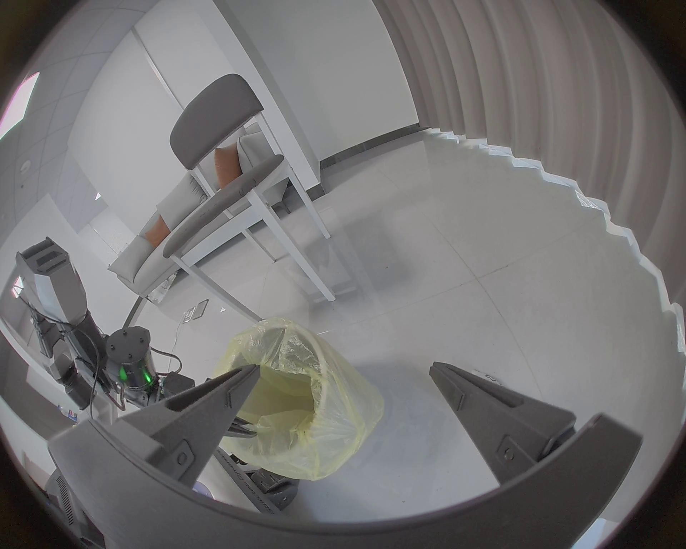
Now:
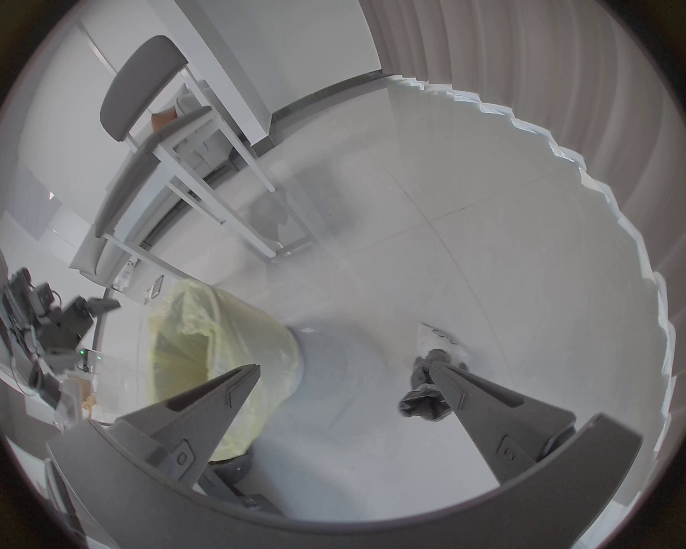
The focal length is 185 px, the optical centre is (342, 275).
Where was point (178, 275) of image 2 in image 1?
[235, 305]
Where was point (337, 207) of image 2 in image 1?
[392, 259]
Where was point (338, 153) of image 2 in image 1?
[388, 207]
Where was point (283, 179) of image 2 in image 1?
[333, 228]
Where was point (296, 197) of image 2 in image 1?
[351, 246]
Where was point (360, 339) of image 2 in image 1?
[418, 382]
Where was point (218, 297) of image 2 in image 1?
[317, 340]
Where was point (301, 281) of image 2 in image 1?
[361, 327]
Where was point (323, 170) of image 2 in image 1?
[376, 223]
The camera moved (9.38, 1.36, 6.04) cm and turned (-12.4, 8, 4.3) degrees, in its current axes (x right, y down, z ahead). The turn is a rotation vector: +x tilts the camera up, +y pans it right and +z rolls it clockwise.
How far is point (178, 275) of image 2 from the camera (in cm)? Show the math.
Same point in image 1: (235, 305)
Lens distortion: too large to triangulate
Estimated depth ≈ 50.3 cm
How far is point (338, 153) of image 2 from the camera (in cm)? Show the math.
Same point in image 1: (388, 207)
Lens distortion: too large to triangulate
Estimated depth ≈ 71.5 cm
